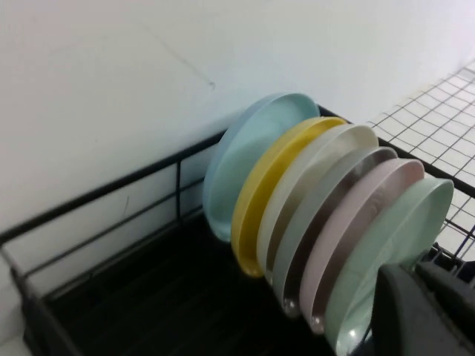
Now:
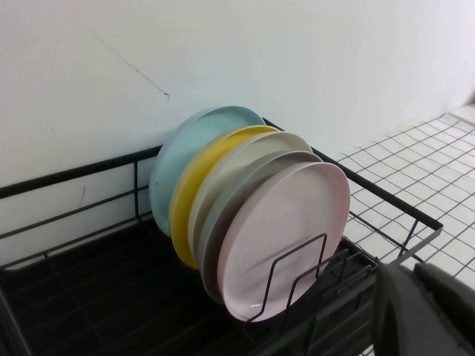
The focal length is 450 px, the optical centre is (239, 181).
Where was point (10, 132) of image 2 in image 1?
[53, 150]
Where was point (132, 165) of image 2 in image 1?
[175, 165]
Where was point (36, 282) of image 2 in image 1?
[86, 305]
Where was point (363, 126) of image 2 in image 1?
[389, 92]
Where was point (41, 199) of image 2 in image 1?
[84, 216]
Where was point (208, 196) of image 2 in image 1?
[289, 206]
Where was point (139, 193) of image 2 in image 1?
[181, 194]
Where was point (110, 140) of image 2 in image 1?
[154, 143]
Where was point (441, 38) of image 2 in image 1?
out of view
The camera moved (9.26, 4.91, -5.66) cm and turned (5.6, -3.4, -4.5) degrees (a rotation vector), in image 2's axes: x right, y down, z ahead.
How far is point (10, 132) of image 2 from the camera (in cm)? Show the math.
In image 1: (53, 150)
Lens distortion: small
Corrected for the turn = (53, 150) rotated by (-5.6, 3.4, 4.5) degrees = (85, 181)
Shift in x = 85 − 10 = 75 px
Pixels from centre = 85 − 239 = -154 px
Depth = (focal length × move right − pixels from centre × move ahead) / shift = (450 × 9.26 − (-154) × (-5.66)) / 75 = (4167 − 871.64) / 75 = 3295.36 / 75 = 43.9 cm
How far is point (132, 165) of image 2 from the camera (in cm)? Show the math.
In image 1: (175, 165)
Lens distortion: small
Corrected for the turn = (175, 165) rotated by (-5.6, 3.4, 4.5) degrees = (202, 205)
Shift in x = 202 − 132 = 70 px
Pixels from centre = 202 − 239 = -37 px
Depth = (focal length × move right − pixels from centre × move ahead) / shift = (450 × 9.26 − (-37) × (-5.66)) / 70 = (4167 − 209.42) / 70 = 3957.58 / 70 = 56.5 cm
